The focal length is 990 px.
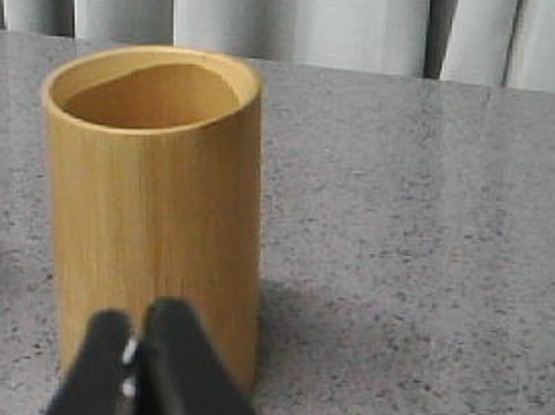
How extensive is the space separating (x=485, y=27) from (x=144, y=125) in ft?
1.18

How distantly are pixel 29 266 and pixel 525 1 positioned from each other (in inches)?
15.27

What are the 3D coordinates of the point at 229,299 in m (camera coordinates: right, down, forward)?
(-0.018, 0.033, 0.363)

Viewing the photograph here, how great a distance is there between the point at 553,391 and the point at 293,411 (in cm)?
10.4

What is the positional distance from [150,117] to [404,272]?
161mm

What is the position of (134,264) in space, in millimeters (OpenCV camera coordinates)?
(-49, 20, 340)

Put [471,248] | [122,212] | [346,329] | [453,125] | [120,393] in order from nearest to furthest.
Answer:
[120,393]
[122,212]
[346,329]
[471,248]
[453,125]

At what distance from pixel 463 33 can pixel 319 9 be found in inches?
4.01

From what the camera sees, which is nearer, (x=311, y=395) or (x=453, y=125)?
(x=311, y=395)

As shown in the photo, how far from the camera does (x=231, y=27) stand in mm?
748

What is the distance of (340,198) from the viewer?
556mm

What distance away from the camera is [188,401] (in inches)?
3.57

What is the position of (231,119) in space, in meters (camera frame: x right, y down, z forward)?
(-0.015, -0.029, 0.331)

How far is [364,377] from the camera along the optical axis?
1.386ft

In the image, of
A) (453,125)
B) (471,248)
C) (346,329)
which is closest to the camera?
(346,329)

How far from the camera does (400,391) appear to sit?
1.366 feet

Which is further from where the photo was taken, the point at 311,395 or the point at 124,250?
the point at 311,395

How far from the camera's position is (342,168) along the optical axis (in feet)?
1.93

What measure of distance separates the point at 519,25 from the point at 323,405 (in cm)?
37.9

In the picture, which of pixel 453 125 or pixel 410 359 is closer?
pixel 410 359

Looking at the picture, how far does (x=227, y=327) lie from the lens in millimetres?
369

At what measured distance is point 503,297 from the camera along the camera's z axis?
480mm

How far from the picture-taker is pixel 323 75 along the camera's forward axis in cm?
71.1
